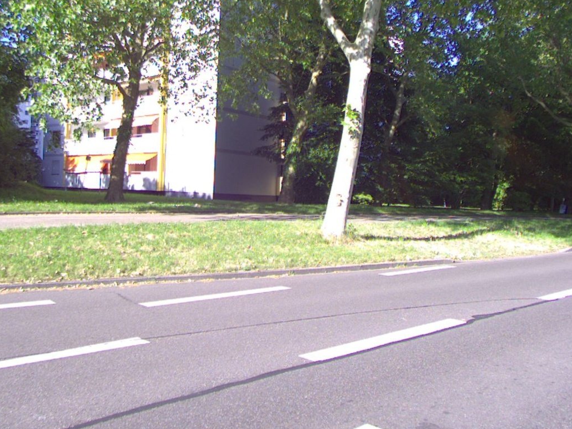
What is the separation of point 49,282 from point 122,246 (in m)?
2.65

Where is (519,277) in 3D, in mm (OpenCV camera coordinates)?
(4629, 1201, 11973)

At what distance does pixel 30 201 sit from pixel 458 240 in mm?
13895

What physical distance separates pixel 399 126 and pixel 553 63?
8.62 meters

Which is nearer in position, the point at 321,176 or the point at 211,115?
the point at 321,176

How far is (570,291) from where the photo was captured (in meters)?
10.4

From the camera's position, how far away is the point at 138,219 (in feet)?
48.7

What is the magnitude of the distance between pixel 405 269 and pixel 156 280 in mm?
5817

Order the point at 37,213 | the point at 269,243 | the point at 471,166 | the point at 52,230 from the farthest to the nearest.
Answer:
the point at 471,166 > the point at 37,213 > the point at 269,243 > the point at 52,230

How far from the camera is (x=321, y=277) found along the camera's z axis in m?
10.7

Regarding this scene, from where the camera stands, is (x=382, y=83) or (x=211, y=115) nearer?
(x=382, y=83)

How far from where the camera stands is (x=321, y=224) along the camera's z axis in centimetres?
1492

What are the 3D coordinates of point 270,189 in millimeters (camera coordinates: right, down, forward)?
(-1235, -1805, 41727)

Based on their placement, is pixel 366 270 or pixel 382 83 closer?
pixel 366 270

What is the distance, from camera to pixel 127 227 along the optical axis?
493 inches

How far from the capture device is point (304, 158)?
3183 cm

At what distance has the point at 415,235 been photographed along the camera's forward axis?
59.2 ft

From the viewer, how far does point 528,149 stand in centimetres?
4364

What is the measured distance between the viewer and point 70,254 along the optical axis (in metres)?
9.70

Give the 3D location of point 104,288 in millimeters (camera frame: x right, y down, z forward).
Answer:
(-2850, 1127, 8396)

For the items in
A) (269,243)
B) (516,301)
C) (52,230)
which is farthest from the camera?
(269,243)

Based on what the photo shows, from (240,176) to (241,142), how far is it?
2.34 meters

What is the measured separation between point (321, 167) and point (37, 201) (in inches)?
676
